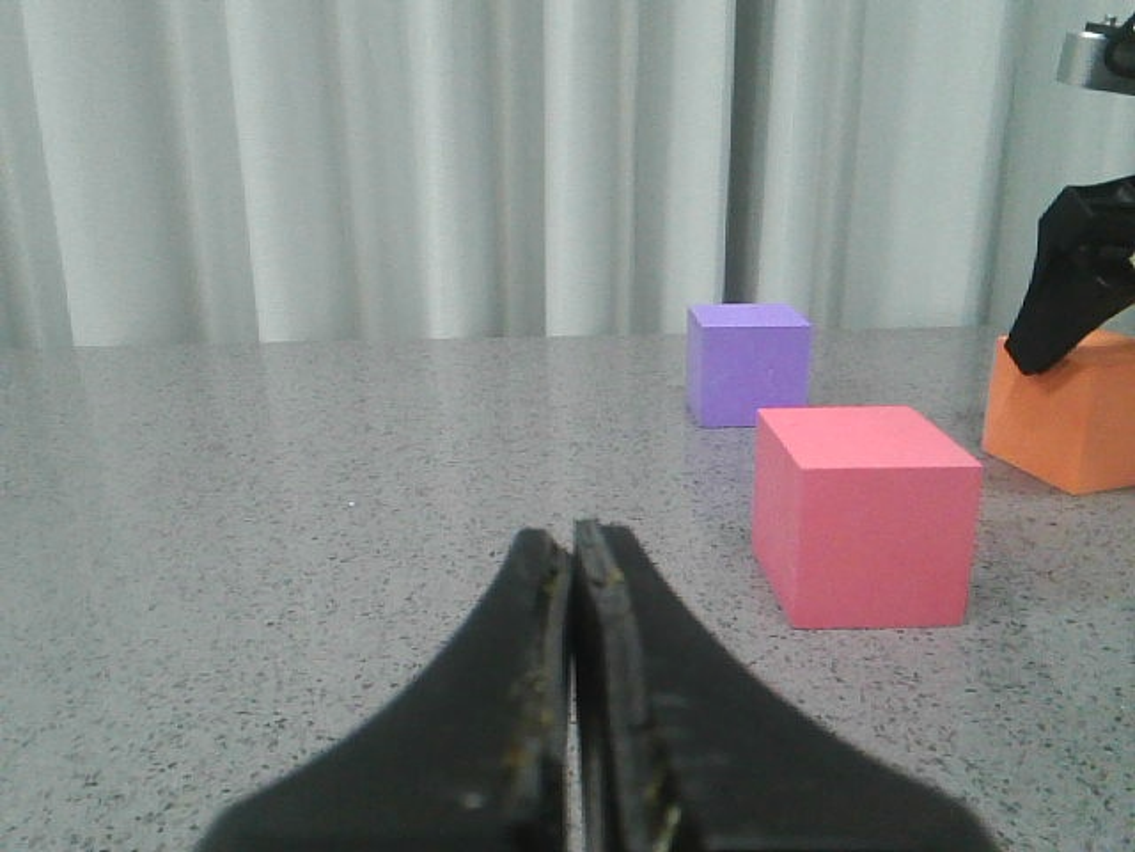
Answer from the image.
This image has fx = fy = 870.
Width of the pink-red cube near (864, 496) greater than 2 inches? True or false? True.
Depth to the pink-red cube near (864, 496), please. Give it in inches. 11.3
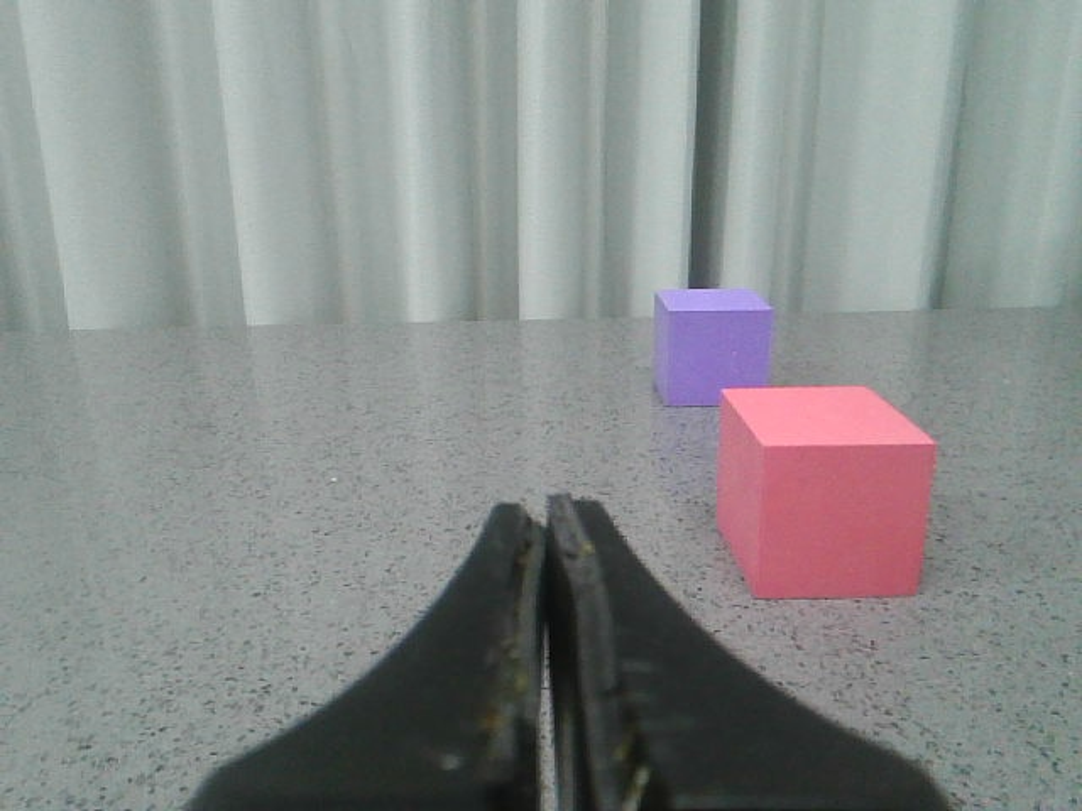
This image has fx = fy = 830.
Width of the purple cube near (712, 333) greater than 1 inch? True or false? True.
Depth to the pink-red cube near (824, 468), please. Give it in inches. 11.3
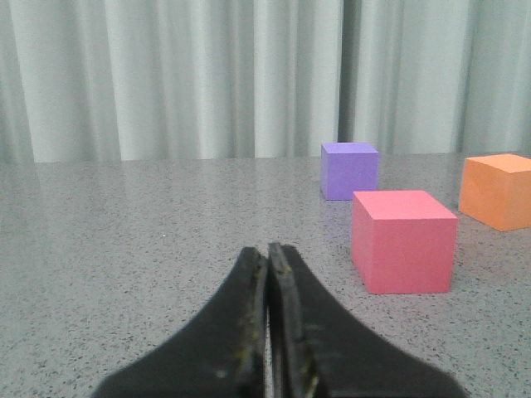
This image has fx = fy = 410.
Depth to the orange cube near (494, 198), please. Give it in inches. 16.1
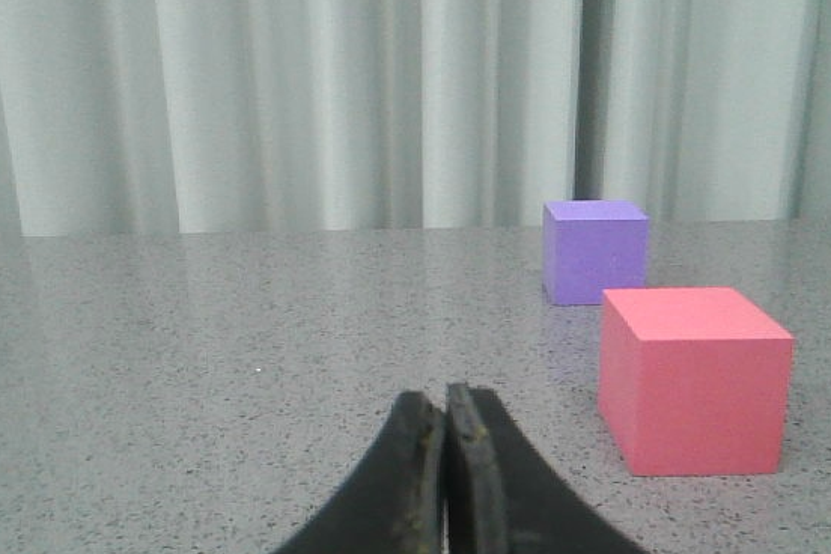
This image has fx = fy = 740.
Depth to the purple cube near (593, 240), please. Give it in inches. 19.0
